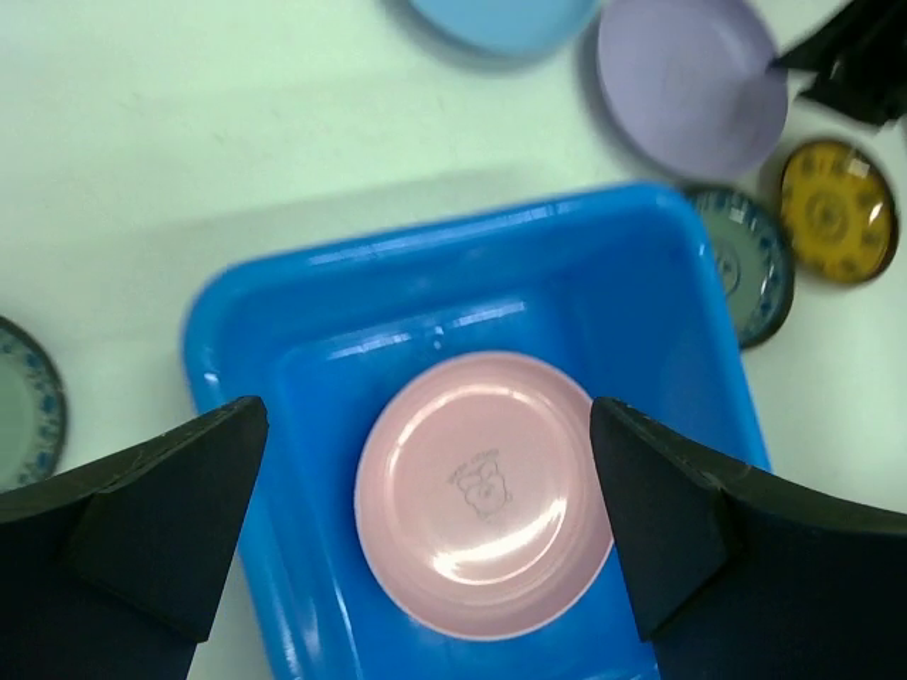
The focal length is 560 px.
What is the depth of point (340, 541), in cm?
37.9
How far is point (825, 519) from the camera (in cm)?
6.8
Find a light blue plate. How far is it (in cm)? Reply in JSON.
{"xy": [502, 27], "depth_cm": 45.5}
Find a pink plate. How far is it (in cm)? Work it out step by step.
Position in the image: (483, 524)
Opposite edges: (457, 359), (501, 637)
Span in the image = √((501 - 457)² + (637 - 359)²) = 281 px
Actual span ≈ 19.5 cm
Distance = focal length · actual span / span in the image = 560 · 19.5 / 281 = 38.9 cm
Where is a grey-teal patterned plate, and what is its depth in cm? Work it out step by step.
Position in the image: (754, 261)
Opposite edges: (728, 189), (776, 331)
Span in the image = √((776 - 728)² + (331 - 189)²) = 150 px
Actual span ≈ 13.5 cm
Distance = focal length · actual span / span in the image = 560 · 13.5 / 150 = 50.4 cm
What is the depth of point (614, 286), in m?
0.409
